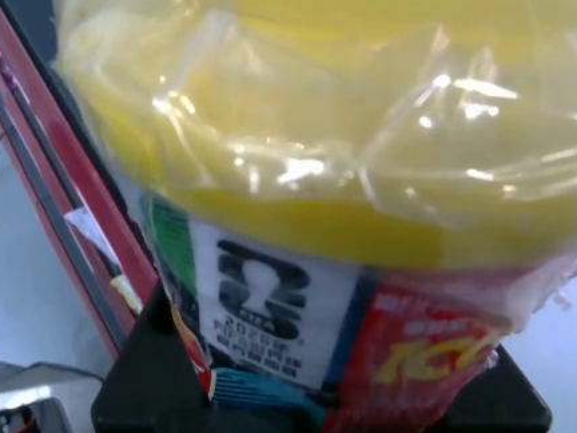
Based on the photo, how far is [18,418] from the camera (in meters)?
0.855

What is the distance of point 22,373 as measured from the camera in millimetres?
875

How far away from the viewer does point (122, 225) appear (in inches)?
14.12

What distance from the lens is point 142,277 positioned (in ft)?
1.130

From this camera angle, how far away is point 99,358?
109.8 centimetres

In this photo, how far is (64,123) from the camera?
405 millimetres

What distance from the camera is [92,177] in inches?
14.97

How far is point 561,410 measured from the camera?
1335 millimetres
